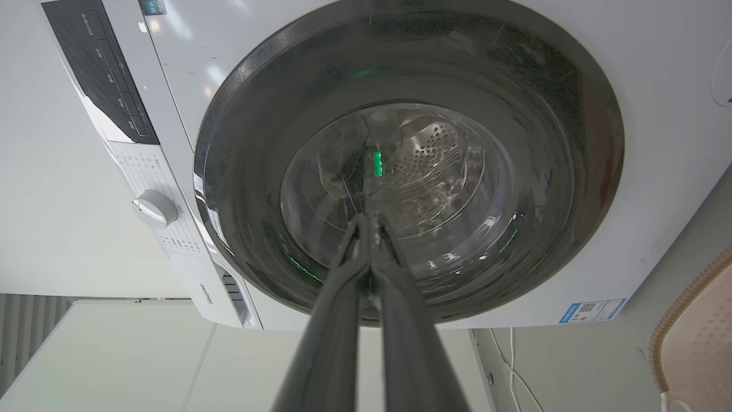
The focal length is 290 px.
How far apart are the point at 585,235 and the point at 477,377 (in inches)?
43.84

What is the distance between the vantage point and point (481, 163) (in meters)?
0.369

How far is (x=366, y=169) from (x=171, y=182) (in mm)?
275

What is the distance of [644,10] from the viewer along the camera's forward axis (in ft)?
0.896

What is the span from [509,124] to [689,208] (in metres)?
0.380

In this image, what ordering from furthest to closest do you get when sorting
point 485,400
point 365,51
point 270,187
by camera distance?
point 485,400
point 270,187
point 365,51

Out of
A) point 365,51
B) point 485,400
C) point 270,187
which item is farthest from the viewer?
point 485,400

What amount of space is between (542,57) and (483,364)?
4.636ft

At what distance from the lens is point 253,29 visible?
26.9 cm

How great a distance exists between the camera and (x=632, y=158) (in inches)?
14.50

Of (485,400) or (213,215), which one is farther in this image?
(485,400)

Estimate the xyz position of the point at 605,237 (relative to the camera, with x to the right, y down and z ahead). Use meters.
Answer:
(0.369, 0.048, 0.443)

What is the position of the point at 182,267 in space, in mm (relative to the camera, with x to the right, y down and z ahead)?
(-311, 103, 489)

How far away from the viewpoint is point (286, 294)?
1.474 feet

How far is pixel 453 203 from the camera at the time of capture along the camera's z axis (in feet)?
1.447

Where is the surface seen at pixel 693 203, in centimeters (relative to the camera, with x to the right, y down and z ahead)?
(49.7, -0.4, 42.2)

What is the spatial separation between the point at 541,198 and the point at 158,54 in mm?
455

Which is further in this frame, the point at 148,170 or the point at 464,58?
the point at 148,170

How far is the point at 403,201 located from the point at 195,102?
293 mm

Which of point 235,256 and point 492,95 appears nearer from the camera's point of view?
point 492,95

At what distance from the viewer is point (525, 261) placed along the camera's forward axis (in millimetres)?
410

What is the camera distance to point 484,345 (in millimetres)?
1319

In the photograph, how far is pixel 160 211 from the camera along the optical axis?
41.8cm
